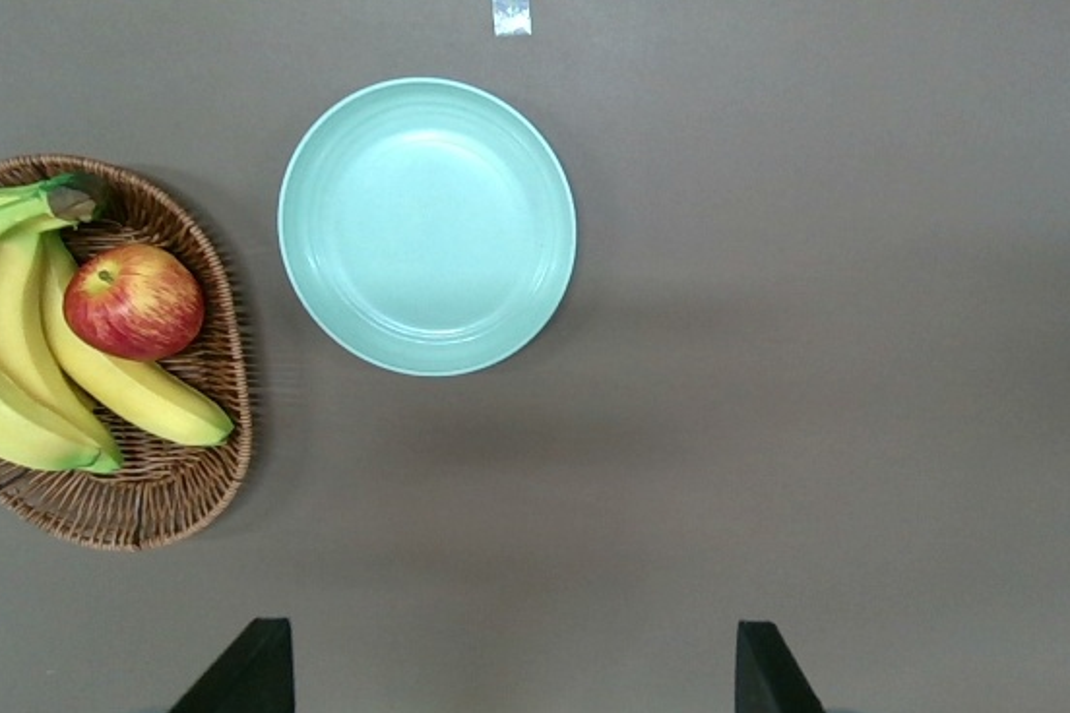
Operator: What depth does the camera see the small pale scrap at pixel (512, 12) at?
Robot: 48.7 centimetres
Operator: 30 centimetres wide hole, the pale mint-green plate at pixel (427, 227) pass or not
(yes/no)
Robot: Yes
Operator: How far does the brown wicker basket at pixel (171, 483) lie from the point of view of this shot?
Robot: 56.1 centimetres
Operator: What is the depth value of the pale mint-green plate at pixel (427, 227)?
Robot: 52.0 centimetres
